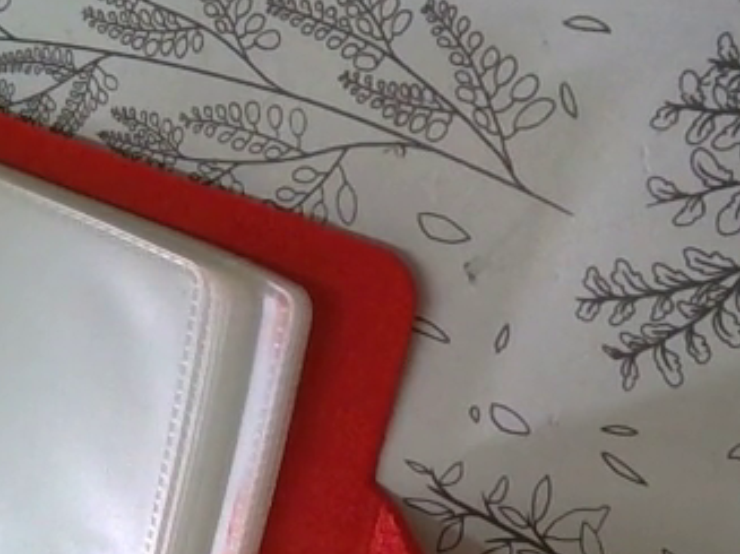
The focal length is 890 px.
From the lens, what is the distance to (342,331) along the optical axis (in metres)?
0.11

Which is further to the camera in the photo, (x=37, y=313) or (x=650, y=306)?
(x=37, y=313)

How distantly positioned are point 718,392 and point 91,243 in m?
0.08

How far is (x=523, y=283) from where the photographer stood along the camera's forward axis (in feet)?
0.33

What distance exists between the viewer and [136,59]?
0.386 feet

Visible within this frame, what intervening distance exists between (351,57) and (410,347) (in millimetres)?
35

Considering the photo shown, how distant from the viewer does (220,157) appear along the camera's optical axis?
114 millimetres

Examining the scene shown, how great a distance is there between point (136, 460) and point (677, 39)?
83mm

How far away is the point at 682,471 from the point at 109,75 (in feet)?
0.29

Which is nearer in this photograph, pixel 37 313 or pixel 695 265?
pixel 695 265

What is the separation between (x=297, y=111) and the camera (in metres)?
0.11

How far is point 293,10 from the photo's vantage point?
0.354ft

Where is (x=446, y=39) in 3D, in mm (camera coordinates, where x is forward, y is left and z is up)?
(101, -9, 27)

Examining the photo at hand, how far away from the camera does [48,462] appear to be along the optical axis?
0.12 meters

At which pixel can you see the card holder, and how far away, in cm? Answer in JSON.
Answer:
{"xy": [345, 435], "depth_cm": 11.0}

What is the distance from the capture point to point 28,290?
12.1 cm

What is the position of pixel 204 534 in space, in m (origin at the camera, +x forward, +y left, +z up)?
(0.114, 0.021, -0.034)
